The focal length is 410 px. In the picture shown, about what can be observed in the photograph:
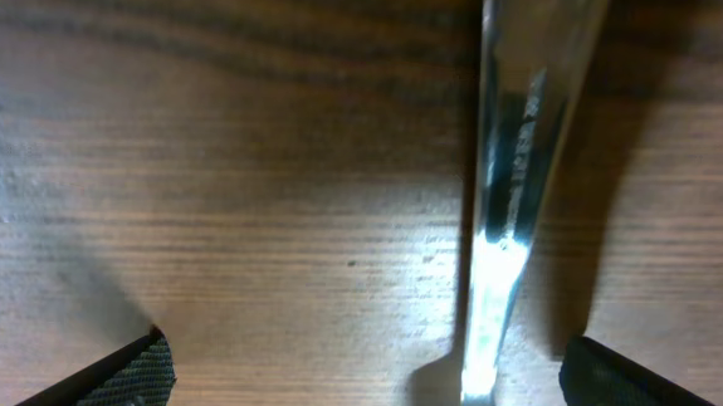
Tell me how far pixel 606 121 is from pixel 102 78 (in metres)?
0.078

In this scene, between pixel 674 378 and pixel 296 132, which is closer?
pixel 296 132

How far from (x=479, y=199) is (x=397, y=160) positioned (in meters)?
0.016

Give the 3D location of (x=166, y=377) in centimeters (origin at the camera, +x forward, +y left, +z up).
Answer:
(9.3, 4.5, -4.0)

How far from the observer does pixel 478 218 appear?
74 mm

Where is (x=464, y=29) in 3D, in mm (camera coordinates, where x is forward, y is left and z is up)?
(57, -15, 24)

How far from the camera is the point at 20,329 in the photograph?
9.2cm

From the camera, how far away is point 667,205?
2.89 inches

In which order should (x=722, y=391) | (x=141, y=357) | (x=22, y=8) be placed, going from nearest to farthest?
(x=22, y=8) < (x=141, y=357) < (x=722, y=391)

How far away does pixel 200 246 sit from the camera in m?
0.079

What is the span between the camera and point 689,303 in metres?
0.087

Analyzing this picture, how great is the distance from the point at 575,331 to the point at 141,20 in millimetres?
103

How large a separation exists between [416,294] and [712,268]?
60 millimetres

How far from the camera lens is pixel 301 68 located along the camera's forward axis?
60 millimetres

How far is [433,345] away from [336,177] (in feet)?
0.162

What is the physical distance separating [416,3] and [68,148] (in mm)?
60

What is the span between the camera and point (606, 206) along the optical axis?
0.242 ft

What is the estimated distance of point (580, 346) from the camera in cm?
8.7

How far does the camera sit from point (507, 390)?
10.5 cm

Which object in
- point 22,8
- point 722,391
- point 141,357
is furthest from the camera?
point 722,391

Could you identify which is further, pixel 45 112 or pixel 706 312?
pixel 706 312

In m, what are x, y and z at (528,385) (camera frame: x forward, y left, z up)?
(0.104, -0.043, -0.047)
